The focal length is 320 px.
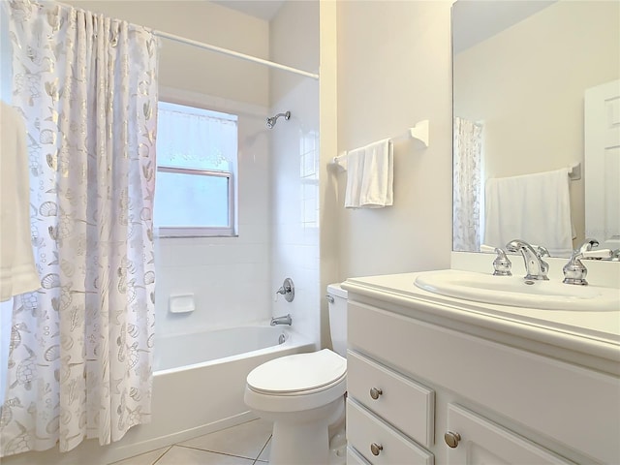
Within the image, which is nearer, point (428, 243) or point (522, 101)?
point (522, 101)

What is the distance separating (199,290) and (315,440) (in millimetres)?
1292

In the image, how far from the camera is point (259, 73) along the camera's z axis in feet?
8.21

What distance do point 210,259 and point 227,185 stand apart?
0.59 m

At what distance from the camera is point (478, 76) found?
1163 mm

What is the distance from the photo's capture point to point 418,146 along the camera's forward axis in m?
1.39

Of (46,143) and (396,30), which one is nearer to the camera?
(46,143)

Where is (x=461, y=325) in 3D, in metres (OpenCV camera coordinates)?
(0.31, 0.19, 0.66)

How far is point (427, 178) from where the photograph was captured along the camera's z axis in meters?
1.35

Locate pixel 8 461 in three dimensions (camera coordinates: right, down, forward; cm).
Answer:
(-121, 92, 128)

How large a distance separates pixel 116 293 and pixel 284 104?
1666 millimetres

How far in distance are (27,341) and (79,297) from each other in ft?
0.81

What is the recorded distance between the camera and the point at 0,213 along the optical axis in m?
0.75

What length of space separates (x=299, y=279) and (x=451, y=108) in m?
1.33

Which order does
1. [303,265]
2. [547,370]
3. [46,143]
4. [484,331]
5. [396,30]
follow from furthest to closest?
[303,265] → [396,30] → [46,143] → [484,331] → [547,370]

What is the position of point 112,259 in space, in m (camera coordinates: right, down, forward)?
(-0.84, 0.11, 1.36)

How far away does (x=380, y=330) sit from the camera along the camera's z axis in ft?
2.81

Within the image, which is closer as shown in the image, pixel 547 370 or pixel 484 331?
pixel 547 370

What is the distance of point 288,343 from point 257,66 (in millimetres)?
2078

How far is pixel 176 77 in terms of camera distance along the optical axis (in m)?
2.19

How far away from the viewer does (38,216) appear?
48.8 inches

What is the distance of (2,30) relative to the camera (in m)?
1.29

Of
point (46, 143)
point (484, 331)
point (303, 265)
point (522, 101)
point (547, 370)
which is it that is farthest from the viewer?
point (303, 265)
